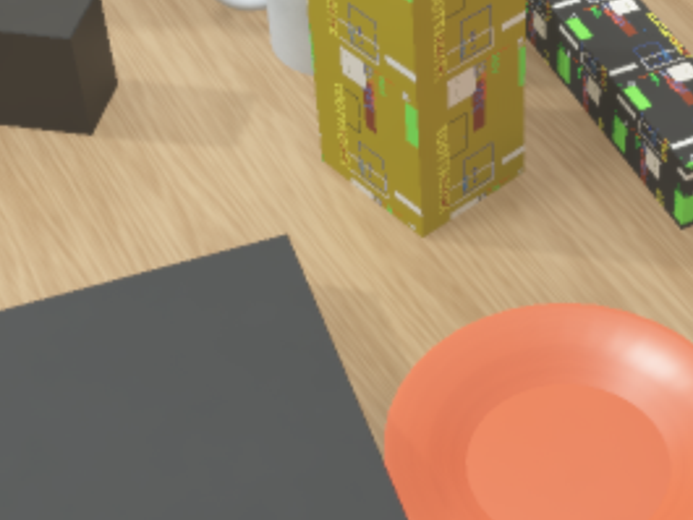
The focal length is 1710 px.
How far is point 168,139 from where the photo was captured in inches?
33.89

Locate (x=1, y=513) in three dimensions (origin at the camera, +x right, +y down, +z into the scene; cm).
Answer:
(-13.0, 9.6, 66.8)

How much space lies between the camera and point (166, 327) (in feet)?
2.392

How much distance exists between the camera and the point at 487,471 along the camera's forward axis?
2.294ft

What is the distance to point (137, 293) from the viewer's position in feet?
2.441

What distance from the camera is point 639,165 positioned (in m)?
0.814

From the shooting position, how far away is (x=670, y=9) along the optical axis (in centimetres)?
91.1

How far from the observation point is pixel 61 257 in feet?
2.649

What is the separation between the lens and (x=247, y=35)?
916 mm

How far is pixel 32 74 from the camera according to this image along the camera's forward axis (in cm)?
84.4

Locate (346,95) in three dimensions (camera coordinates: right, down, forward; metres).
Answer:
(0.000, -0.076, 0.788)
